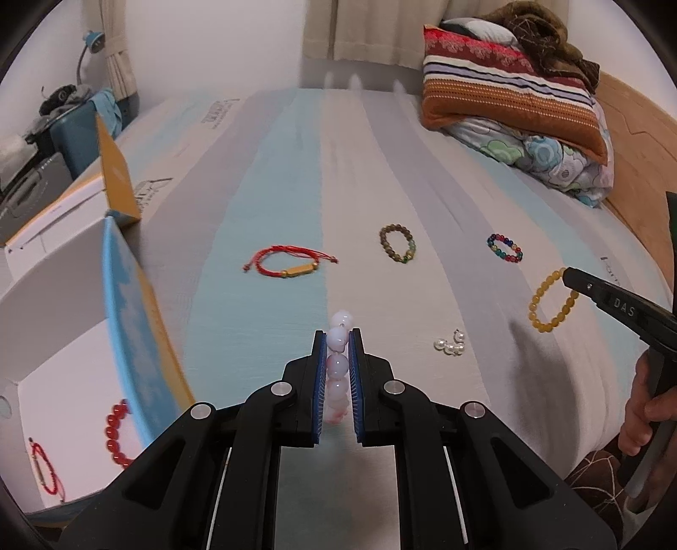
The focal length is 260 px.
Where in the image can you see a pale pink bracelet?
[338,364]

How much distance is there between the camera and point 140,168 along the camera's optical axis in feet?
1.636

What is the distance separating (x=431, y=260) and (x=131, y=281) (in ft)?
1.126

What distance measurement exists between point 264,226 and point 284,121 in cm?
51.2

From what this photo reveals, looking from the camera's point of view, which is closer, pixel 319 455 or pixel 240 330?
pixel 319 455

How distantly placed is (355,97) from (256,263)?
896 millimetres

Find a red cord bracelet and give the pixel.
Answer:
(290,262)

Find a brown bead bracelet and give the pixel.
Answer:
(397, 244)

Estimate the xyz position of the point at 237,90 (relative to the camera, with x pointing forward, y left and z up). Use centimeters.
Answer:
(84.7, 42.9, 81.0)

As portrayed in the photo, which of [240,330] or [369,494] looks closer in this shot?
[369,494]

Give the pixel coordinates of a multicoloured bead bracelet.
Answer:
(505,248)

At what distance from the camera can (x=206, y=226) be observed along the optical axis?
1.131 feet

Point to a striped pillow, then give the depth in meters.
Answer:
(507,97), 0.511 meters

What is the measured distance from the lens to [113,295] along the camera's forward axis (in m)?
0.126

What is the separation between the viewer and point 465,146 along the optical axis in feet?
2.293

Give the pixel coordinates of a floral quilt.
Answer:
[546,156]

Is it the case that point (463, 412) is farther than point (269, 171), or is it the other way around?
point (269, 171)

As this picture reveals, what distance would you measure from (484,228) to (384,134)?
0.429 meters

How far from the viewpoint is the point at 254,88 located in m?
0.880

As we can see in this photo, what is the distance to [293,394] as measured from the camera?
0.239 ft

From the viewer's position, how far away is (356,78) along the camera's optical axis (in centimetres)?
90.5

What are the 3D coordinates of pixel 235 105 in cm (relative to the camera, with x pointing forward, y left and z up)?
(75.8, 37.8, 64.4)

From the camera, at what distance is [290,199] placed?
1.308 feet
